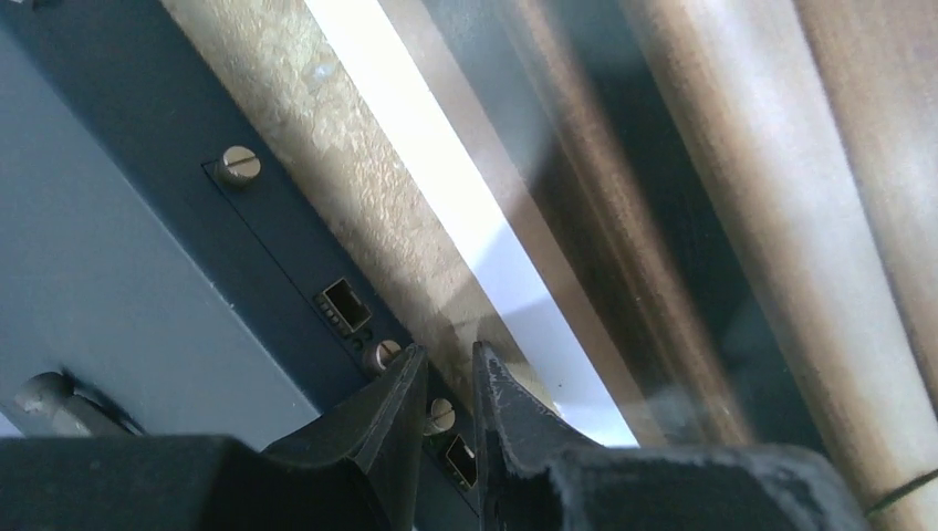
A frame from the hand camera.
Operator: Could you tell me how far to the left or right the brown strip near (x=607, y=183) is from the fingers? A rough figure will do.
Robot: 4 centimeters right
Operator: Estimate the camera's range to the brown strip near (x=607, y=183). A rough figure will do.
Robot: 11 centimeters
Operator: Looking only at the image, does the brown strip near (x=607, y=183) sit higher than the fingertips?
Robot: yes
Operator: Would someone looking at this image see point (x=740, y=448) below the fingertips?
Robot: yes
